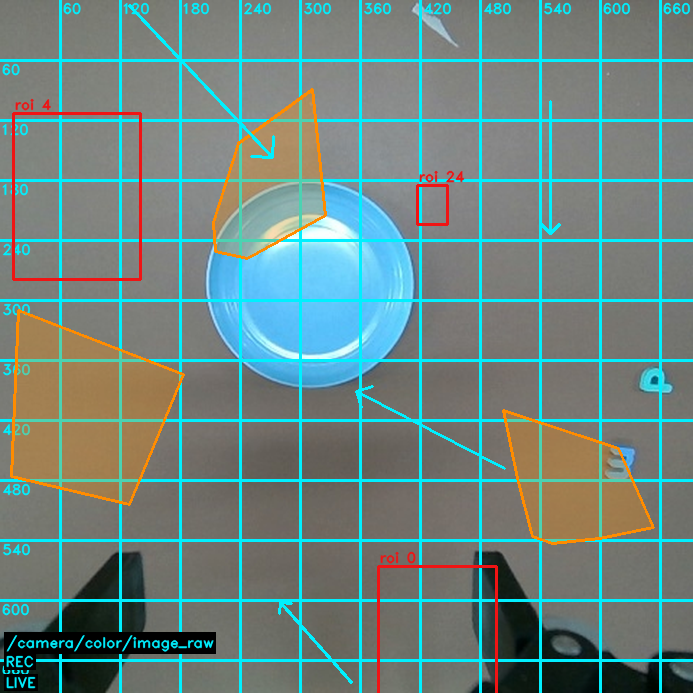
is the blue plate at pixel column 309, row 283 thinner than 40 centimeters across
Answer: yep
